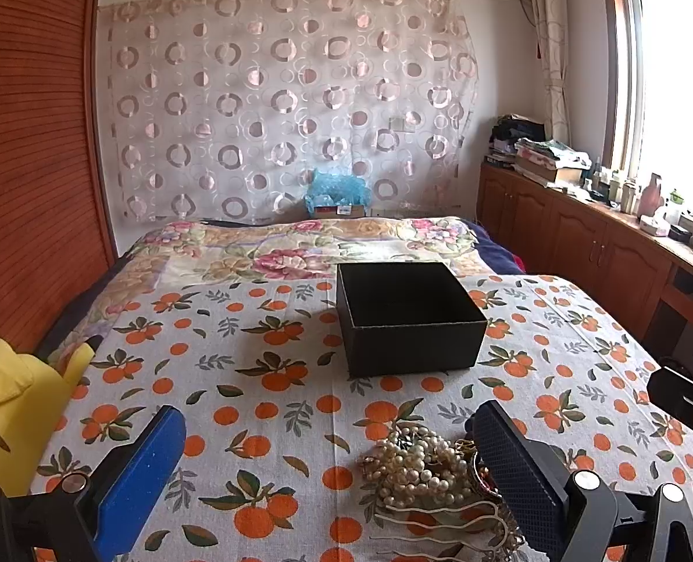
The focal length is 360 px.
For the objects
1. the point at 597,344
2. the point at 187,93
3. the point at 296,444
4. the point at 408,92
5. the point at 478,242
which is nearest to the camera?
the point at 296,444

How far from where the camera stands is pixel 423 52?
1832 mm

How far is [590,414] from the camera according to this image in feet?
0.89

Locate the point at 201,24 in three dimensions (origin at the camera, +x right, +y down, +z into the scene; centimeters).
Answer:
(-80.4, -150.8, 154.5)

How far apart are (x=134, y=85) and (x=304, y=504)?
2294mm

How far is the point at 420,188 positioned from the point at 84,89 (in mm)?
1910

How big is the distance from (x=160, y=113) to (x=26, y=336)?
162.2 cm

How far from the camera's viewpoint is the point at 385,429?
0.879ft

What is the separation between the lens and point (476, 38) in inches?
71.64

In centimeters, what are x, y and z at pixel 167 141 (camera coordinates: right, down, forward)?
(-105.0, -85.5, 183.0)

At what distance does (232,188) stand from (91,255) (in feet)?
3.78

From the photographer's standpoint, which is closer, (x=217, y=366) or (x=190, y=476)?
(x=190, y=476)

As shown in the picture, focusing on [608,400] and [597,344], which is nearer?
[608,400]

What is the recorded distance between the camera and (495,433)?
0.09m

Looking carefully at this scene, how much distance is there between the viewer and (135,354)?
12.97 inches

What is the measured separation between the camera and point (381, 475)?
0.22 metres

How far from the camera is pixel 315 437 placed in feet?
0.85

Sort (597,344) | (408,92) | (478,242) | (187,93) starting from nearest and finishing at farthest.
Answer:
1. (597,344)
2. (478,242)
3. (187,93)
4. (408,92)

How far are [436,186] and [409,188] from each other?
178mm

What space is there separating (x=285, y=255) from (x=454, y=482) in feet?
3.75

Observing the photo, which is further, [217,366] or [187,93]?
[187,93]

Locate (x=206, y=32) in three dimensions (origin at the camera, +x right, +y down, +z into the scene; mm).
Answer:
(-774, -1456, 1578)

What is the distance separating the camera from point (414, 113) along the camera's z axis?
2.00 metres
